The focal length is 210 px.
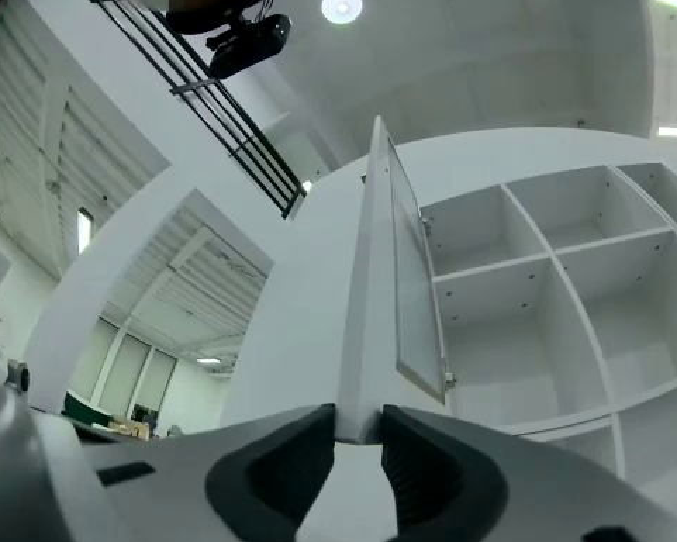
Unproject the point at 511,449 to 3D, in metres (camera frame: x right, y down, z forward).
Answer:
(0.052, 0.053, 0.038)

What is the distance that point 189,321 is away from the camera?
3.40m

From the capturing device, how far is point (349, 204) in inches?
63.28

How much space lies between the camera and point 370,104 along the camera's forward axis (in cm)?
385.2

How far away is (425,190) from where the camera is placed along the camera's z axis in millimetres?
1196

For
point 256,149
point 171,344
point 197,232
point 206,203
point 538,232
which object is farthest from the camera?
point 171,344

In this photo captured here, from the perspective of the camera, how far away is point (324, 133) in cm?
357.0

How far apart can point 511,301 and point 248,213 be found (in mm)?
1717

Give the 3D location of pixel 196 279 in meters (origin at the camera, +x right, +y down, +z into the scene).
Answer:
(-1.730, 0.065, 2.362)

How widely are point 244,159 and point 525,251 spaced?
246.0cm

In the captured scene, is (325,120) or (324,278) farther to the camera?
(325,120)

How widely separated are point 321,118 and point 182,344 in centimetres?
576.1

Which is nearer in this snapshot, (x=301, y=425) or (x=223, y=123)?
(x=301, y=425)

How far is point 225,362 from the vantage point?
4480 millimetres

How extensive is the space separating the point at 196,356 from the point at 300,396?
535.4 cm

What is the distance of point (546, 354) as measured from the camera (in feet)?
1.25

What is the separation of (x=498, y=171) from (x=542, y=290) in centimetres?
93.4

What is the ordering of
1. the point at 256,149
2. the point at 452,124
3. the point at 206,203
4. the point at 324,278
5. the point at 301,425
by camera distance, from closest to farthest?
1. the point at 301,425
2. the point at 324,278
3. the point at 206,203
4. the point at 256,149
5. the point at 452,124

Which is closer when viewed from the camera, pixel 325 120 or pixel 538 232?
pixel 538 232

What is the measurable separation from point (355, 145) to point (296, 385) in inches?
197.66

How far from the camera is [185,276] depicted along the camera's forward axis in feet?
7.61

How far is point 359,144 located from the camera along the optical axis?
4500 millimetres

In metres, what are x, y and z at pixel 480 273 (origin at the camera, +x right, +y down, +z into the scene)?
(0.306, -0.001, 0.404)
